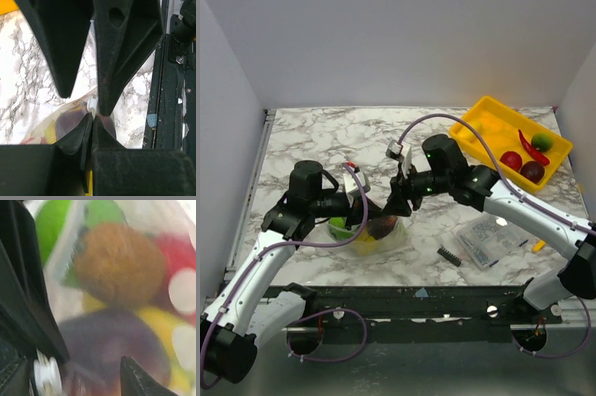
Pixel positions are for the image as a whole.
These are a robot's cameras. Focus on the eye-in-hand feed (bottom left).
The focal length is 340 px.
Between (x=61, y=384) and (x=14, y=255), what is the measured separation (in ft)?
0.21

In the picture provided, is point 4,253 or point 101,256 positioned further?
point 101,256

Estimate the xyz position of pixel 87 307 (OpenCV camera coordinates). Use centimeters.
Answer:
(-0.6, 0.6, 19.1)

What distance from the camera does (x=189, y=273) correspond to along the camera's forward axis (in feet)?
0.74

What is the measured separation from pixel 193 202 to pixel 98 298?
0.842ft

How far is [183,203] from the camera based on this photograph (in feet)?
1.32

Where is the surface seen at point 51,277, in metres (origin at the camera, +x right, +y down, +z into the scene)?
(-0.027, -0.012, 0.191)

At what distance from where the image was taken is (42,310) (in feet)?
0.52

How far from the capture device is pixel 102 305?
19.4 centimetres

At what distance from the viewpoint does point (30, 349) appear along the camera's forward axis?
0.15m

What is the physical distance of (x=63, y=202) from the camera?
0.25 metres

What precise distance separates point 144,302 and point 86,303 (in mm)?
38

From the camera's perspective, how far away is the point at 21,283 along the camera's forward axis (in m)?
0.15

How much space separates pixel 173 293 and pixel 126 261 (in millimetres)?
39

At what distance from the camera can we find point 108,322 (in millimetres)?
188

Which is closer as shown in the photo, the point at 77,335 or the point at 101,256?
the point at 77,335

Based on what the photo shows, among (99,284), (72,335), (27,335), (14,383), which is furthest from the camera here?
(99,284)
